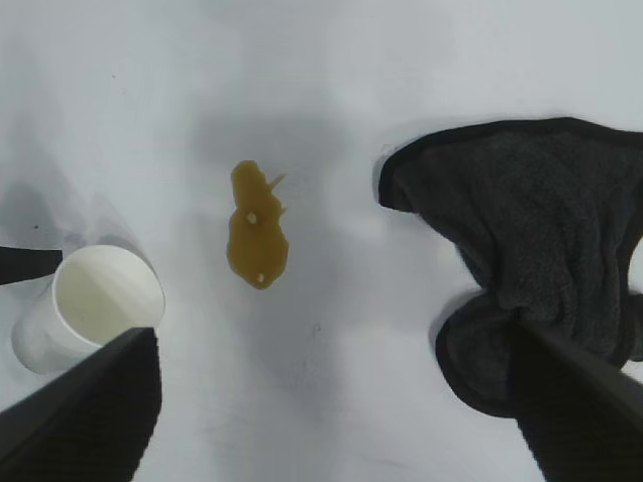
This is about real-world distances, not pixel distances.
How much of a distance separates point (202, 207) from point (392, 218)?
0.125m

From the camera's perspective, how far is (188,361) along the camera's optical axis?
1.094 ft

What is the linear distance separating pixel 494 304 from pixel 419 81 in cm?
12.8

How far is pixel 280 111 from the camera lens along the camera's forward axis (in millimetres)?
318

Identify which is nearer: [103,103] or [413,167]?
[413,167]

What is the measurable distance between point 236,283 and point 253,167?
2.88 inches

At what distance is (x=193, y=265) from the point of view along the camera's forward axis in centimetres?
33.5

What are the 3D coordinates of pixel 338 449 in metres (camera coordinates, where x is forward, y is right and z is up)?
(0.292, 0.010, -0.116)

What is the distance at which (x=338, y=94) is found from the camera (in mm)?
305

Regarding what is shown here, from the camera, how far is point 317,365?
0.987ft

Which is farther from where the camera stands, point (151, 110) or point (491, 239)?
point (151, 110)

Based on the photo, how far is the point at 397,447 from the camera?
281 millimetres

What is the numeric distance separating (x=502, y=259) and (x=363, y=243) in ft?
0.249

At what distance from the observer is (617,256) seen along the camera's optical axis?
24.6 cm

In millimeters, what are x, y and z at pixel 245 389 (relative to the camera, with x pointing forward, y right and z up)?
(317, -46, -90)

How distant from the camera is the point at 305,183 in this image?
31.0 cm

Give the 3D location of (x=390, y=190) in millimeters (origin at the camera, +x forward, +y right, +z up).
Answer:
(284, 38, 28)

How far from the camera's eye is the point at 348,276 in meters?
0.297

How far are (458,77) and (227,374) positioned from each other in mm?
221

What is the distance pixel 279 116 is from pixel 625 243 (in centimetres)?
20.0
